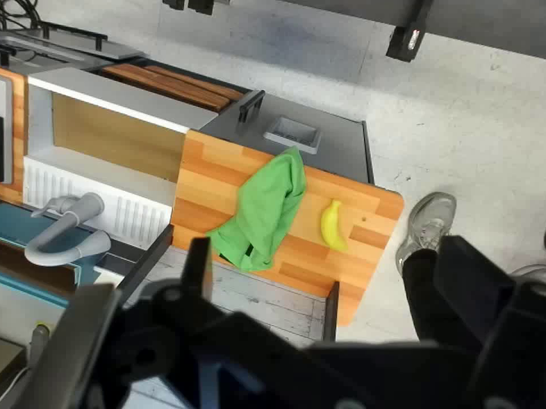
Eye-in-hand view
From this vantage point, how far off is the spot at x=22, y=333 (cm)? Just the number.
174.5
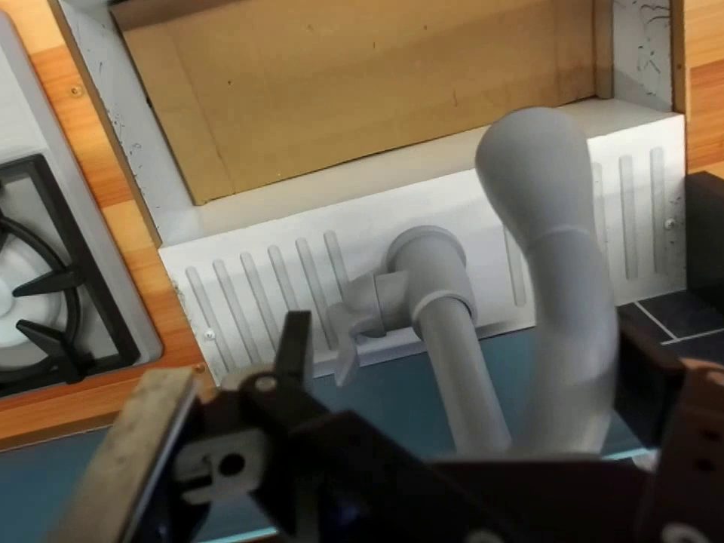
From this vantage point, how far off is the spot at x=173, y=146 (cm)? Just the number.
40.9
